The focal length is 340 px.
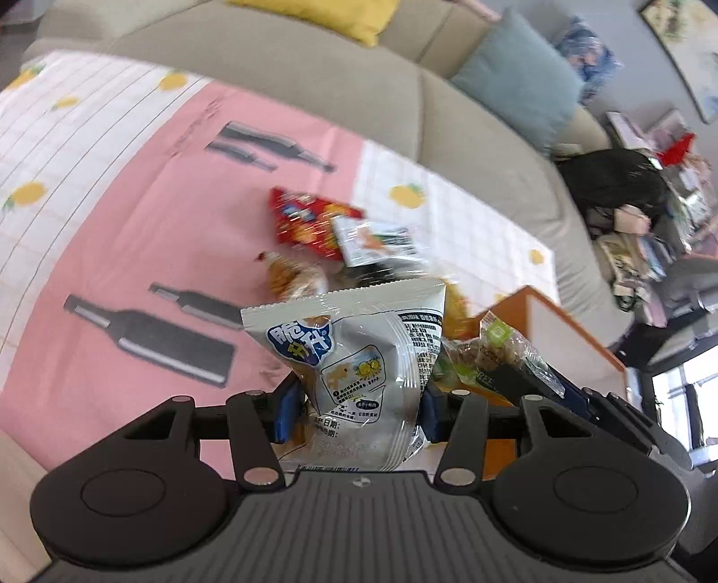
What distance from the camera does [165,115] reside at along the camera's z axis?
365 mm

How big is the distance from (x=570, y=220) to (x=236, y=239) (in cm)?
92.0

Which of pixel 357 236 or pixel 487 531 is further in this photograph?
pixel 357 236

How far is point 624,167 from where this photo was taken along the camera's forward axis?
838 mm

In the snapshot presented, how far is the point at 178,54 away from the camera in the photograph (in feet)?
1.43

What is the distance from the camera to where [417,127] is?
0.67 m

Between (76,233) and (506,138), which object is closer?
(76,233)

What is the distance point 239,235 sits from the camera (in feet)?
1.13

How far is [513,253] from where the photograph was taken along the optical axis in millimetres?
597

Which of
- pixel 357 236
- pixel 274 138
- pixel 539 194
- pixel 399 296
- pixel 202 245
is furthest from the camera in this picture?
pixel 539 194

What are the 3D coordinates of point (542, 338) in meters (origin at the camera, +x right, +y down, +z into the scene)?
(0.257, 0.056, 0.421)

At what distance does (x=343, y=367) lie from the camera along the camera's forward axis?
0.384 ft

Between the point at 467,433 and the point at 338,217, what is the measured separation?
33.0 centimetres

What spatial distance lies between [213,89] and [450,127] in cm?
55.4

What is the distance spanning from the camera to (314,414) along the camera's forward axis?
12.1cm

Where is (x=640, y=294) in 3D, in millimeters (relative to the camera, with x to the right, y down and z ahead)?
(1000, -15, 882)

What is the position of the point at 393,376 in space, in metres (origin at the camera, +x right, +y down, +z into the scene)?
(0.012, 0.027, 0.117)

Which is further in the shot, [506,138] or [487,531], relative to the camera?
[506,138]

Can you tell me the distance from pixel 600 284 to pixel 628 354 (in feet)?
1.74

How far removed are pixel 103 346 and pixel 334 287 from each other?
251 millimetres

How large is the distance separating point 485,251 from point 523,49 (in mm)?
880

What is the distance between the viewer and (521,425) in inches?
3.36

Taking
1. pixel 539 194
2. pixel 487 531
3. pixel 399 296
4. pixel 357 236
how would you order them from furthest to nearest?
pixel 539 194
pixel 357 236
pixel 399 296
pixel 487 531
